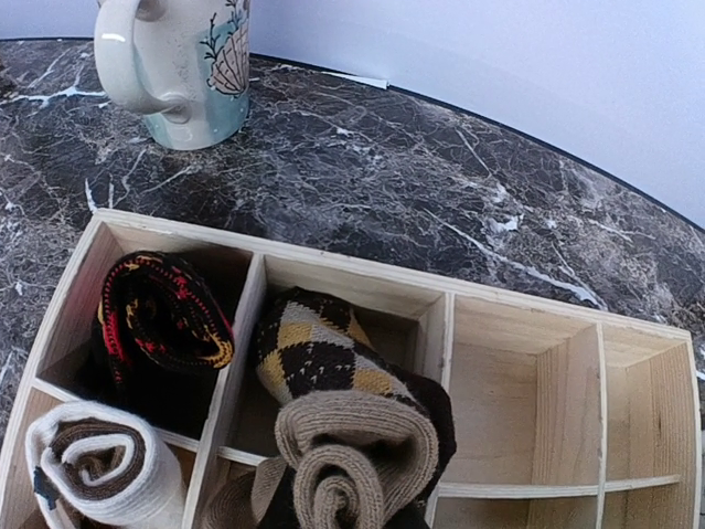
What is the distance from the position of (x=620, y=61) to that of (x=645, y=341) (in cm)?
22.1

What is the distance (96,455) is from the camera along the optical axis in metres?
0.078

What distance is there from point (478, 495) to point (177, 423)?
0.107 m

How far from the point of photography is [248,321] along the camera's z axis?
13.6 cm

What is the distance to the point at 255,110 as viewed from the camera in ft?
0.833

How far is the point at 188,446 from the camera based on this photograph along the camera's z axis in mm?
103

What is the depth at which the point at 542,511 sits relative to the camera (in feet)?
0.454

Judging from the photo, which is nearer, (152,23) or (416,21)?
(152,23)

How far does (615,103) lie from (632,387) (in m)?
0.232

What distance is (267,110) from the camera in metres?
0.255

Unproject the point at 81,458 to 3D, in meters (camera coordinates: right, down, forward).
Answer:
(-0.073, 0.053, 0.074)

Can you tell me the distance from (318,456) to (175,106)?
18.2cm

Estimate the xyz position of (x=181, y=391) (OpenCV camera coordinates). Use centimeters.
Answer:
(-5.8, 4.3, 11.4)

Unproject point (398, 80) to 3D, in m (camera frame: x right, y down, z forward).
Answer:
(0.042, -0.164, 0.309)

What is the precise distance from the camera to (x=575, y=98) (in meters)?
0.266

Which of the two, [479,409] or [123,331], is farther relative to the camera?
[479,409]

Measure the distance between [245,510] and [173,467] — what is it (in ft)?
0.097

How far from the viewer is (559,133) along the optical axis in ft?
0.986

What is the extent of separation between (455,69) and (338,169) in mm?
151

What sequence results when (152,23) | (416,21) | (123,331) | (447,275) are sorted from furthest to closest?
(416,21) → (447,275) → (152,23) → (123,331)

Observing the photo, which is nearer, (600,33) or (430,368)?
(430,368)

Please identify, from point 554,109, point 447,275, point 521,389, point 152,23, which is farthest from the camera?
point 554,109

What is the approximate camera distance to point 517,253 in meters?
0.224
